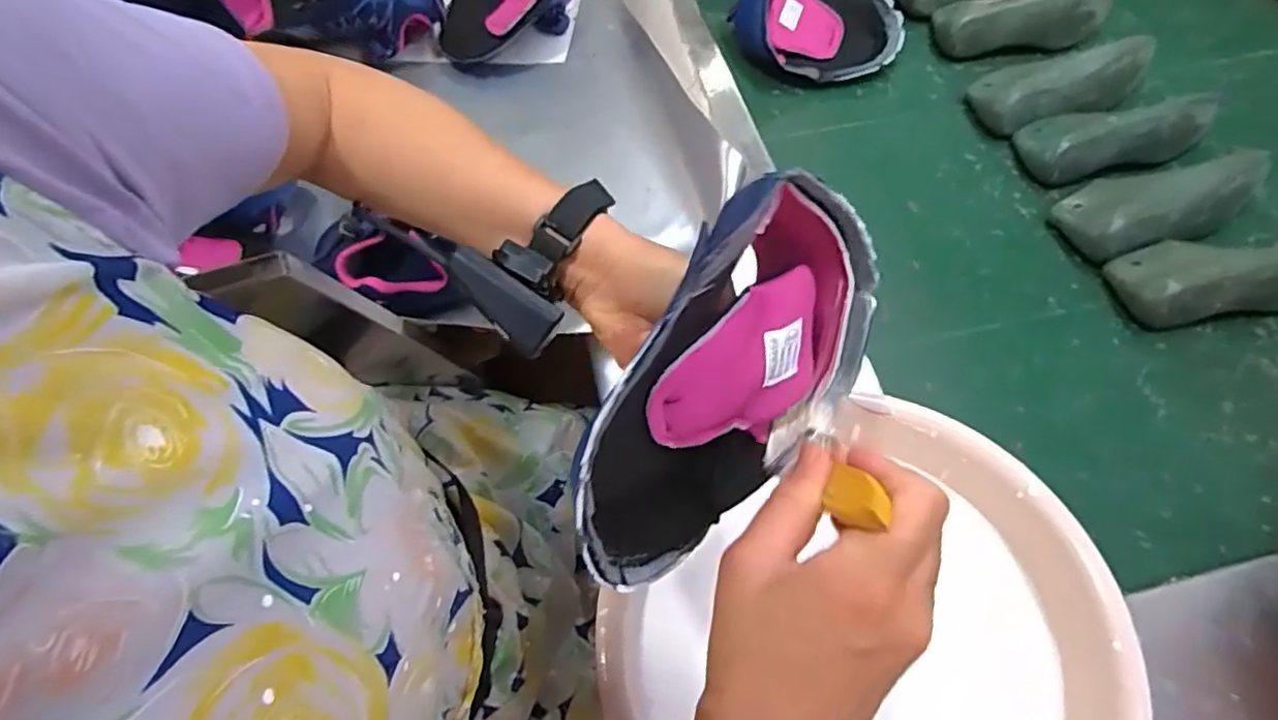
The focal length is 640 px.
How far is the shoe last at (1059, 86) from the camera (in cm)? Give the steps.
Opposite edges: (966, 101), (1155, 48)
Physical span ≈ 24.0 cm
Apparent span = sqrt((1155 - 966)^2 + (101 - 48)^2) = 196 px
Distance from the camera = focal length * physical span / apparent span = 640 * 24.0 / 196 = 78.4 cm
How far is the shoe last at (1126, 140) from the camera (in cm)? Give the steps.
Opposite edges: (1016, 154), (1218, 108)
Physical span ≈ 24.1 cm
Apparent span = sqrt((1218 - 1016)^2 + (154 - 108)^2) = 207 px
Distance from the camera = focal length * physical span / apparent span = 640 * 24.1 / 207 = 74.5 cm
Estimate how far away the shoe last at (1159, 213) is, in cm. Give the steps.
Opposite edges: (1048, 222), (1271, 167)
Physical span ≈ 24.8 cm
Apparent span = sqrt((1271 - 1048)^2 + (222 - 167)^2) = 230 px
Distance from the camera = focal length * physical span / apparent span = 640 * 24.8 / 230 = 69.0 cm
